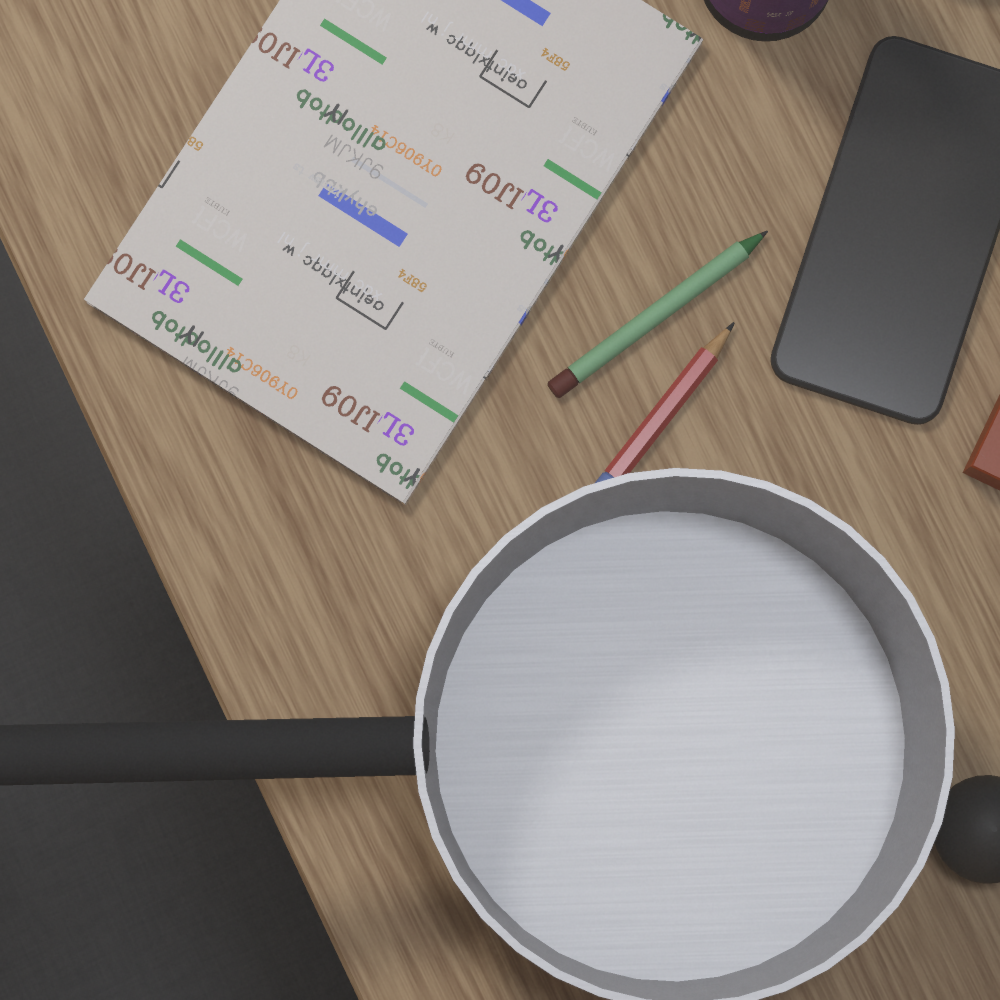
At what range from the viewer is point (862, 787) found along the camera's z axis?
1.411 m

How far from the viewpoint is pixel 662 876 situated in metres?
1.408

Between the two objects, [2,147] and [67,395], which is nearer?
[2,147]

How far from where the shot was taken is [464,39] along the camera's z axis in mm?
1434

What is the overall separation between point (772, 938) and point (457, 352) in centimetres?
26.6

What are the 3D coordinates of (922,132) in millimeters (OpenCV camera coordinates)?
(172, -149, 1432)

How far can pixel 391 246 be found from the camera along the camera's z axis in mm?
1426

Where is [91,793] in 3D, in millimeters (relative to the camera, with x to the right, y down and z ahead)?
(-249, 179, 2149)

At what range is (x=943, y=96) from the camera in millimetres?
1433

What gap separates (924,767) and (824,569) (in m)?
0.103

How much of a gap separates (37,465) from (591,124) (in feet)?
2.676

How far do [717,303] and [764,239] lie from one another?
3.3 centimetres

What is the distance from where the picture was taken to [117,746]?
1282mm

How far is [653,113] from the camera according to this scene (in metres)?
1.432

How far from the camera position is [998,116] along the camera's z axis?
1.432 metres

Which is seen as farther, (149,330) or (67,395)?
(67,395)

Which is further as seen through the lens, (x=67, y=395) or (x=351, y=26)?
(x=67, y=395)
